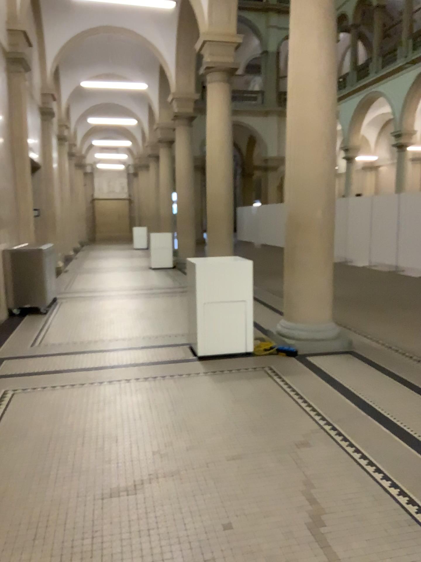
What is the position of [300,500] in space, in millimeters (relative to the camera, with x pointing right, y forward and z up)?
(458, 2426, -1137)

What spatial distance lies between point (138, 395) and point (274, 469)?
151 cm

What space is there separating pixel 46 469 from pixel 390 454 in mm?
2063

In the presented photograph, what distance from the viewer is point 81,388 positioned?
404 cm

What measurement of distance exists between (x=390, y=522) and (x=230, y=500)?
0.78m

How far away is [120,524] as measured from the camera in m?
2.27

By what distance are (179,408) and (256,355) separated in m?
1.46

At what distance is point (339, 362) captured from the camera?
458cm

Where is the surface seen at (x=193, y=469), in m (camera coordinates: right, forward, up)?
(-0.11, 2.74, -1.11)

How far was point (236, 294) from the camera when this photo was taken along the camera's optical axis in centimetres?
488

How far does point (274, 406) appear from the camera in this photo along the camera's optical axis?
11.9ft

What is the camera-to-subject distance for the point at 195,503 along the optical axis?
243 cm

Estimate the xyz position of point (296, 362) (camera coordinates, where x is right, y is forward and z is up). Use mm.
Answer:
(833, 4637, -815)

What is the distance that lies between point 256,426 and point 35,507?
1.51 meters

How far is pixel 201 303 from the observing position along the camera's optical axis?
4.79 metres

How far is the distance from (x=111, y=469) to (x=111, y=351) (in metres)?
2.25

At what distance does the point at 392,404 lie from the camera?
11.9 feet

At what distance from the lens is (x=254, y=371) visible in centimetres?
442
